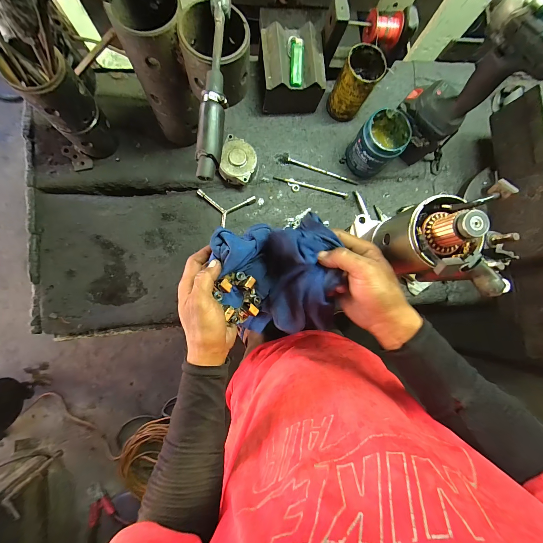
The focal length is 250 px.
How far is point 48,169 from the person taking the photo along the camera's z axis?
0.491 meters

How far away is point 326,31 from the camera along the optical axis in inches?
18.47

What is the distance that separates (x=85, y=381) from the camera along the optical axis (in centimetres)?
124.9

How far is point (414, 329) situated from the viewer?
27.5 centimetres

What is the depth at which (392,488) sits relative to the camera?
188mm

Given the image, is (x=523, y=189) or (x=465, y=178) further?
(x=465, y=178)

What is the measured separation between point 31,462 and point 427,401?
1.624 m

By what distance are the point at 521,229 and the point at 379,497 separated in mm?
562

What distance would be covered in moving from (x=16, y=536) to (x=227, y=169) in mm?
1647

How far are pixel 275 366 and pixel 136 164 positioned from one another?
49.0cm

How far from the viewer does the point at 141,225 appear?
0.511 m

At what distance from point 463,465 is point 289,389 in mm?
198

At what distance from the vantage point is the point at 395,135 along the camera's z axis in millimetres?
522

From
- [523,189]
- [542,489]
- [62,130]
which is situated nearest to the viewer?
[542,489]

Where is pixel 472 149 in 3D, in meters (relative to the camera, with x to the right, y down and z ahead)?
(0.494, -0.302, 0.614)

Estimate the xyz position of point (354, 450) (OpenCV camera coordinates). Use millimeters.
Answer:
(76, 166, 230)

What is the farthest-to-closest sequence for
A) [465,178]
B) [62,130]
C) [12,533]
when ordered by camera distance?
[12,533], [465,178], [62,130]

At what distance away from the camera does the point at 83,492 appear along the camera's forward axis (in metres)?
1.241

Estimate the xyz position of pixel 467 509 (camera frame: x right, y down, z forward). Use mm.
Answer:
(134, 162, 170)

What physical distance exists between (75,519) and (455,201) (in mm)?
1968

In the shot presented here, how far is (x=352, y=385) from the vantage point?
1.092ft

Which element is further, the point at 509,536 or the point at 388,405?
the point at 388,405

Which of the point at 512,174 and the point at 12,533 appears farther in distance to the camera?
the point at 12,533
